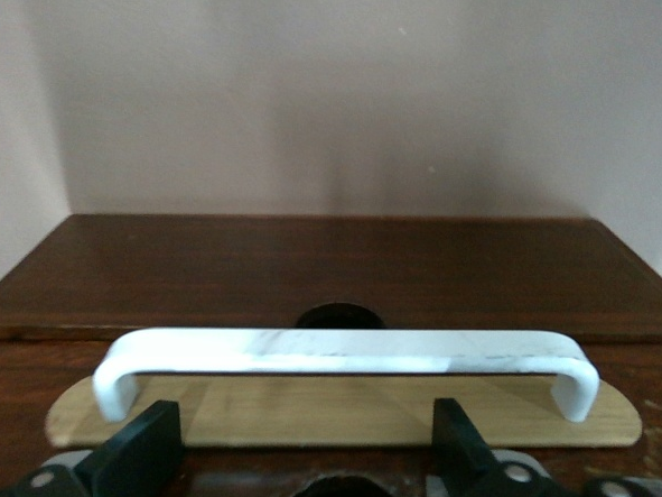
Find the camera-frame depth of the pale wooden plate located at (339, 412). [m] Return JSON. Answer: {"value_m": 0.152}
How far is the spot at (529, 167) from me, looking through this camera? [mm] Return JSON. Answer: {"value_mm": 272}
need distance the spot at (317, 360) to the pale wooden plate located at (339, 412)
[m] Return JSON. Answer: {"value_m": 0.032}
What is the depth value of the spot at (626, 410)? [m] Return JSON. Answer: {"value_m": 0.154}
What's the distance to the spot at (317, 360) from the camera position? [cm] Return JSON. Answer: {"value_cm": 13.2}
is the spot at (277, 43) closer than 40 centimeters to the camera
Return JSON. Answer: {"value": true}
